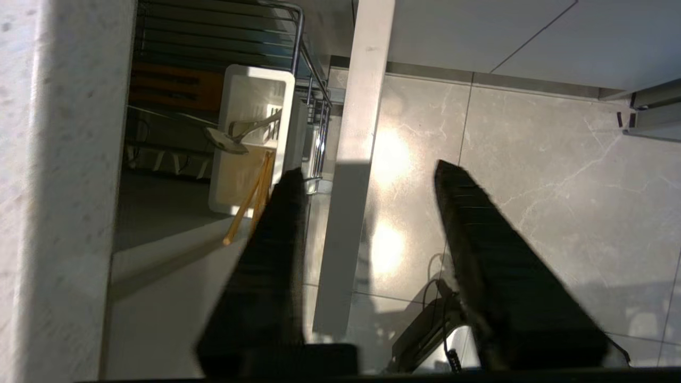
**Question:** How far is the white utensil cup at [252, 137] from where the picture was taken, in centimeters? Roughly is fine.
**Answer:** 41

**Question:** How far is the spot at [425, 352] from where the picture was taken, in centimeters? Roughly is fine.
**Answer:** 73

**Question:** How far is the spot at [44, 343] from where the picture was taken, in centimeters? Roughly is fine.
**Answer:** 14

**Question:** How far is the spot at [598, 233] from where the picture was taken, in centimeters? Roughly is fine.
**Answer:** 89

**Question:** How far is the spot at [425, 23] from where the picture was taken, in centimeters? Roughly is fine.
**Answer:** 54

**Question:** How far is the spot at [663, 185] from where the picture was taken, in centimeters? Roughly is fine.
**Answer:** 86

